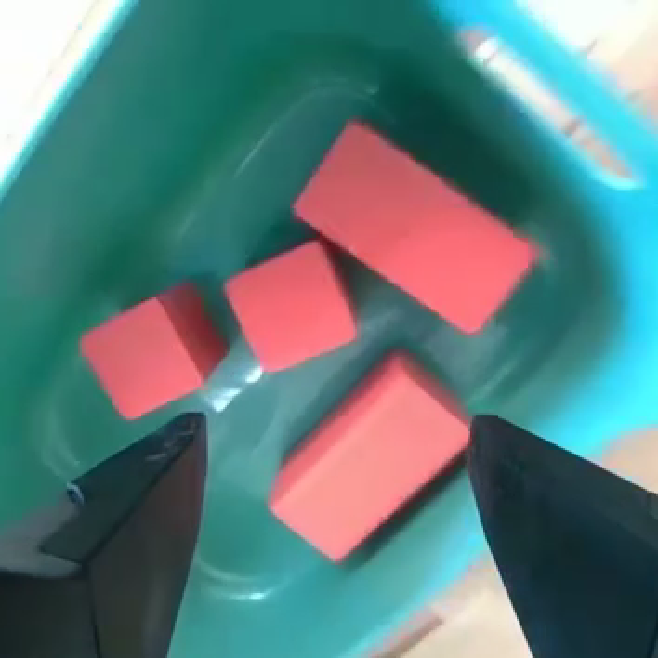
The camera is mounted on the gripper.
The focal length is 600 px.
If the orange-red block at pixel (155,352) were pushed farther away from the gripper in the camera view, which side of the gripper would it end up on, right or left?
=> left
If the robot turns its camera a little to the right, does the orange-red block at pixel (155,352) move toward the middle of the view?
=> no
